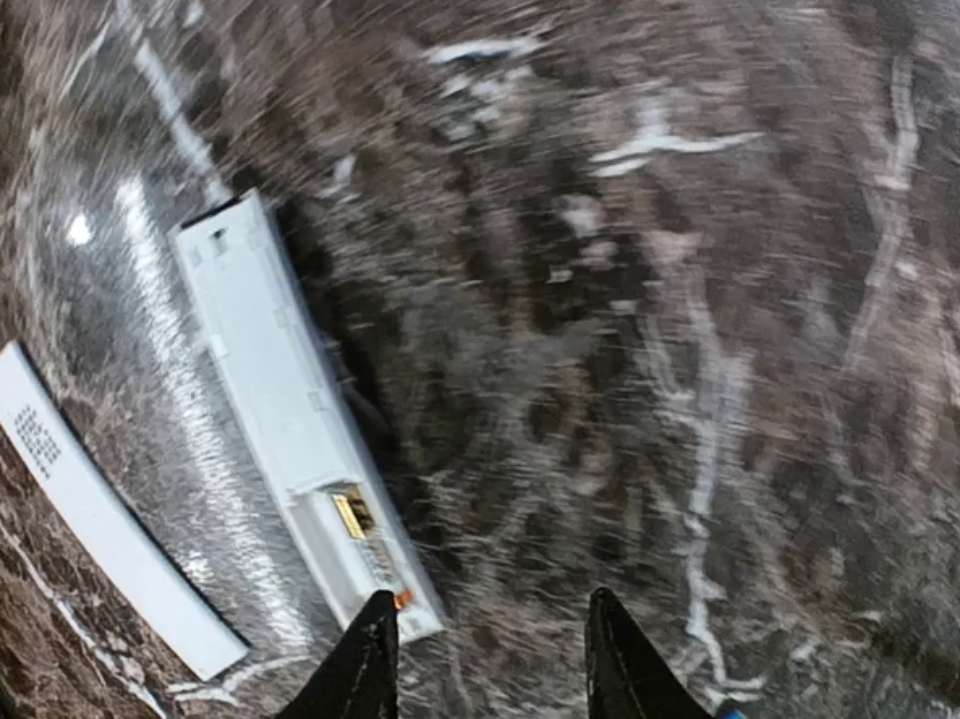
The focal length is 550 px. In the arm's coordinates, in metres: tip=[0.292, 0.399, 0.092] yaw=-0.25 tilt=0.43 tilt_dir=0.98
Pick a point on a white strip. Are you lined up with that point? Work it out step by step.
White strip: at (89, 506)
Spot straight below the gripper: (455, 483)
Gap right in the picture ≈ -0.134 m
Gap up in the picture ≈ -0.012 m
Picture right, in the arm's axes = (cos(yaw), sin(yaw)) = (cos(-0.25), sin(-0.25)) = (0.969, -0.247)
Picture up, in the arm's axes = (-sin(yaw), cos(yaw)) = (0.247, 0.969)
Move = gap right × picture right + gap up × picture up = -0.134 × (0.969, -0.247) + (-0.012) × (0.247, 0.969) = (-0.133, 0.021) m
Target = tip + move = (0.292, 0.399) + (-0.133, 0.021) = (0.159, 0.420) m
Length of the move = √((-0.133)² + 0.021²) = 0.135 m
Lined up (within 0.02 m)? 0.135 ≥ 0.02, so no
